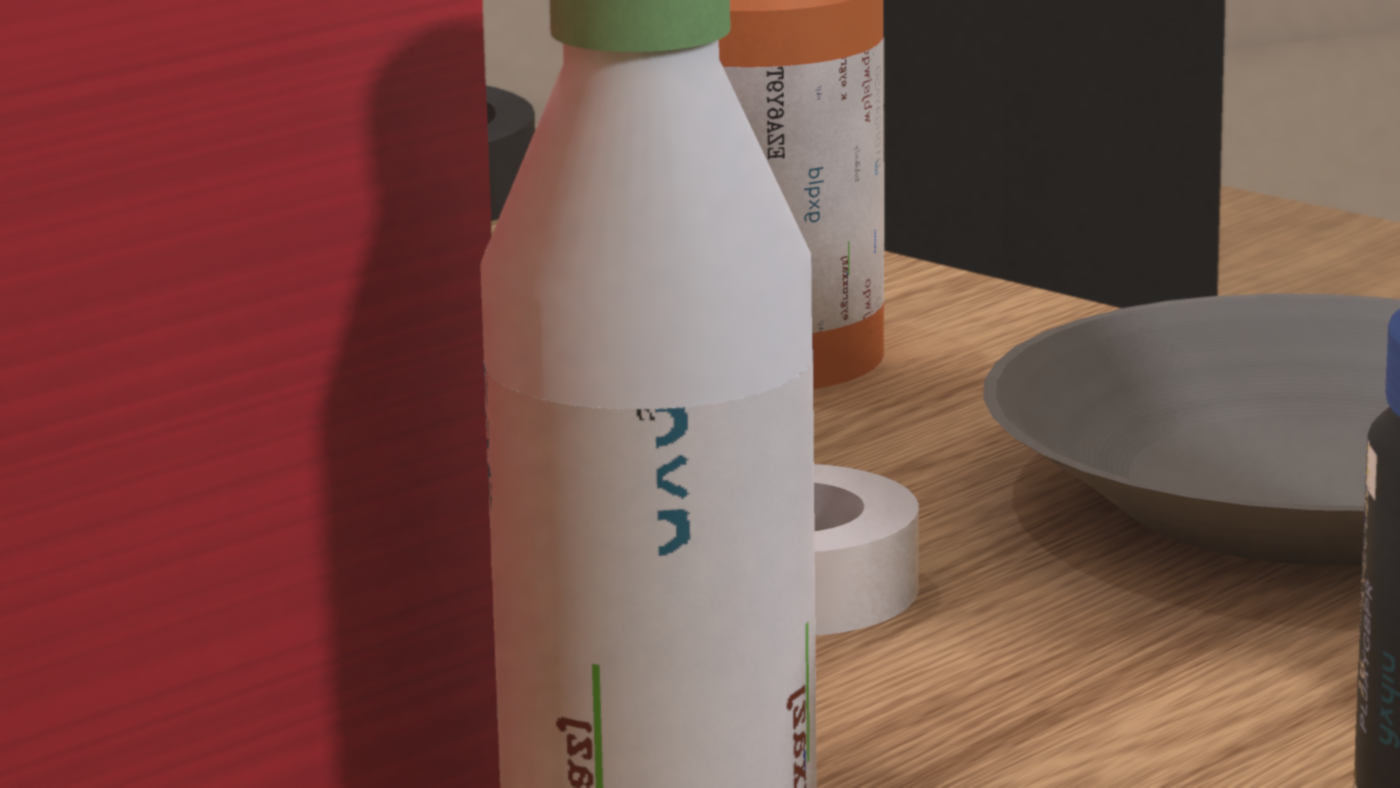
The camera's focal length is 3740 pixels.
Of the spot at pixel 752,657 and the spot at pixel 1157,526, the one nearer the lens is the spot at pixel 752,657.
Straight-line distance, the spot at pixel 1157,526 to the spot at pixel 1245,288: 2046mm.
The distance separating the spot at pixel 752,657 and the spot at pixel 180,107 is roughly 133mm.
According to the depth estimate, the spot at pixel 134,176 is 614mm from the camera.
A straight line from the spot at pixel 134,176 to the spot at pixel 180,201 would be 11mm long.
